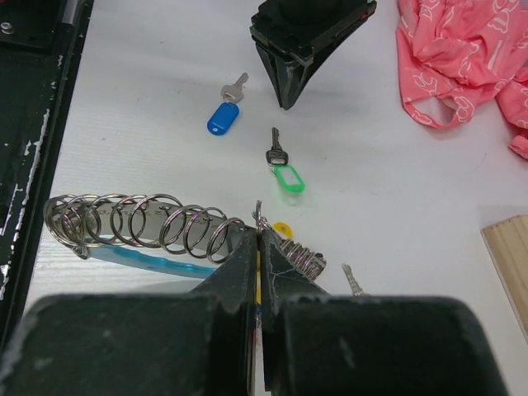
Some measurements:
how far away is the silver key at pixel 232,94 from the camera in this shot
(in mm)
approx. 369 mm
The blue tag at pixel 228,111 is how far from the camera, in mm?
approx. 350 mm
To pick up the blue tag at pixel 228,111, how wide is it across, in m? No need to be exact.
approx. 0.02 m
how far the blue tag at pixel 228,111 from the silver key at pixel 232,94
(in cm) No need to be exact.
approx. 3 cm
